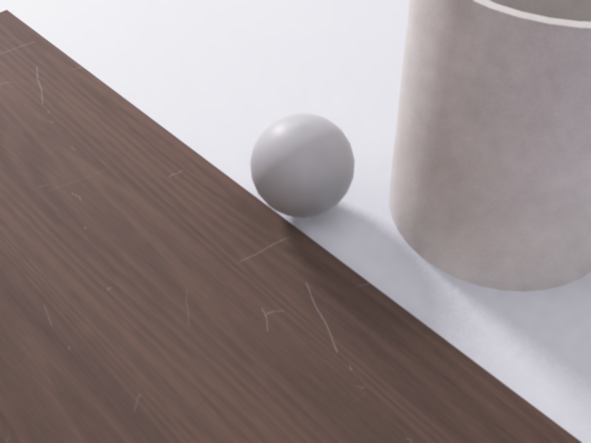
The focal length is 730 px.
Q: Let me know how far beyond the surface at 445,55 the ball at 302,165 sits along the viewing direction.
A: about 45 millimeters
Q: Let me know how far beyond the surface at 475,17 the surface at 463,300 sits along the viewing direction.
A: about 63 millimeters
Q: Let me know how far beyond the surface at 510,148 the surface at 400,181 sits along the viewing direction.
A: about 52 millimeters
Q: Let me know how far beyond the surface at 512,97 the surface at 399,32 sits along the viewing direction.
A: about 174 millimeters
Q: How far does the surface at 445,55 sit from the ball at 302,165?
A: about 67 millimeters
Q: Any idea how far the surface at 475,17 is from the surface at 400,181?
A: about 84 millimeters
